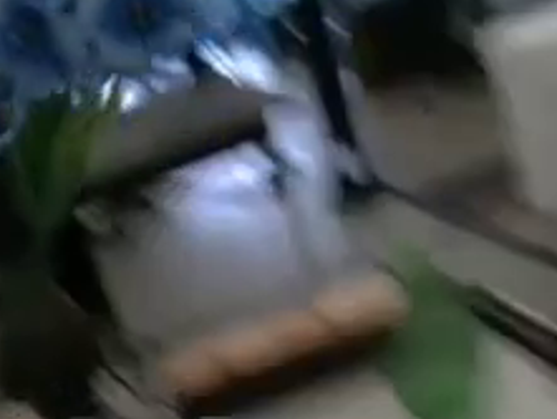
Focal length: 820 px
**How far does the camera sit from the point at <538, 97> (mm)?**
roughly 3016 millimeters

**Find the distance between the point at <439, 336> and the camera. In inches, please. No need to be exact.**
roughly 24 inches

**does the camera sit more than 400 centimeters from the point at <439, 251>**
no

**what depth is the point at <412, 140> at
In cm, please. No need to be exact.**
roughly 442 centimeters

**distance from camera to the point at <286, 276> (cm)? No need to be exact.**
roughly 314 centimeters

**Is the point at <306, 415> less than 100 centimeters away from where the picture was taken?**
yes

